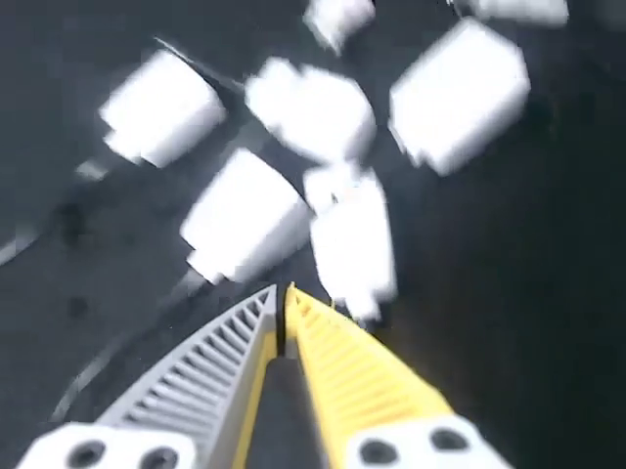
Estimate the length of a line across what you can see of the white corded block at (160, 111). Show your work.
Real span ≈ 5.9 cm
Opposite edges: (115, 151), (200, 76)
Apparent span = √((200 - 115)² + (151 - 76)²) = 113 px
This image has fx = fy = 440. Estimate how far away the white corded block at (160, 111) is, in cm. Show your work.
Distance from the camera = focal length × real span / apparent span = 440 × 5.9 / 113 = 23.0 cm
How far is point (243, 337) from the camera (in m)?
0.108
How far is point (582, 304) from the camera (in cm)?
16.9
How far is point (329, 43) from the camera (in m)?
0.224
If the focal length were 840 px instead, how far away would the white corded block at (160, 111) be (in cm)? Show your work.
Distance from the camera = focal length × real span / apparent span = 840 × 5.9 / 113 = 43.9 cm
